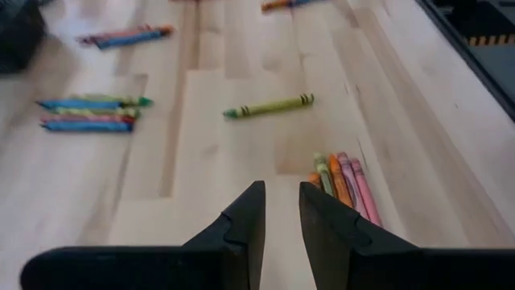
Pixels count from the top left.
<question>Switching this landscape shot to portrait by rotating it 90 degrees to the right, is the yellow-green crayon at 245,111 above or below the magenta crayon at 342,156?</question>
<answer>above</answer>
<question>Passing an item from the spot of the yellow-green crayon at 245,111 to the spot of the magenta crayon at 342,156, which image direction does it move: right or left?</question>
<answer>right</answer>
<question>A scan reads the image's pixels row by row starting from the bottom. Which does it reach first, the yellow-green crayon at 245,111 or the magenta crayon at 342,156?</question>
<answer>the magenta crayon</answer>
